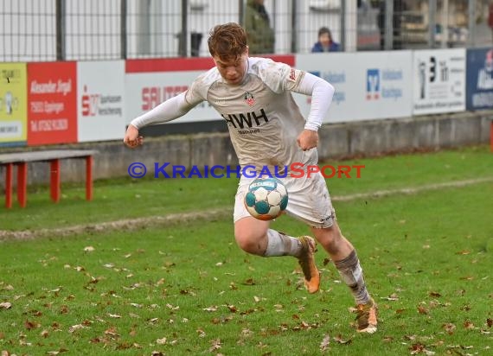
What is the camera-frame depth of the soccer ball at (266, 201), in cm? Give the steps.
Edges: (244, 199), (288, 199)
Actual size across the line of sight: about 28.6 cm
Apparent size = 288 - 244 = 44 px
Focal length: about 2450 px
Distance = focal length * actual size / apparent size = 2450 * 28.6 / 44 = 1592.5 cm
